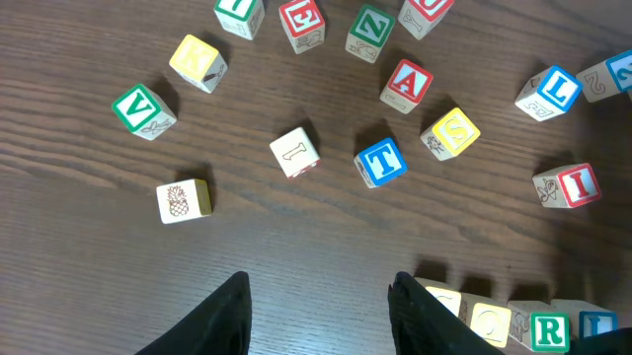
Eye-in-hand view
L/R of the yellow block at column 194, row 57 w.r.t. gripper	left
closest to fingertips between the pineapple block at column 183, row 196 and the red-edged block at column 578, row 180	pineapple block
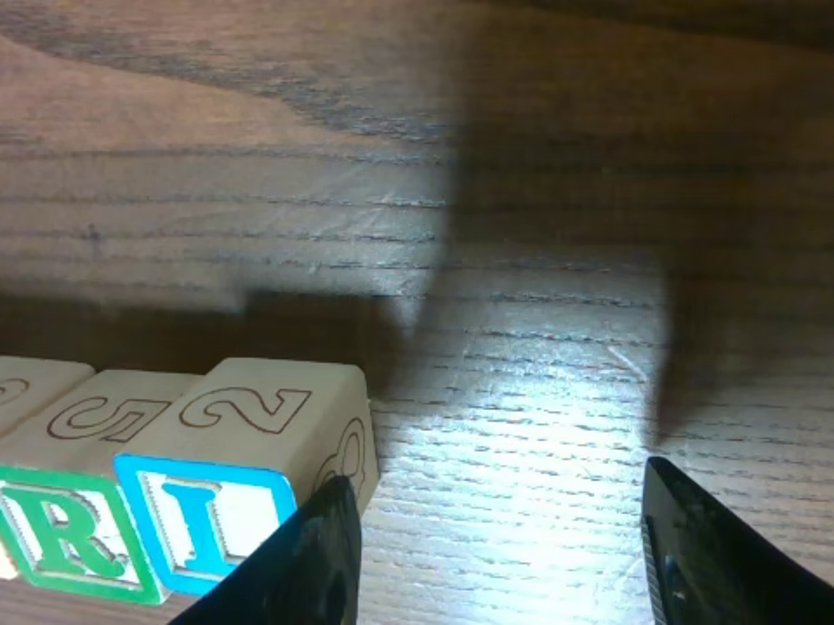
L/R of the green-framed block w.r.t. gripper	left
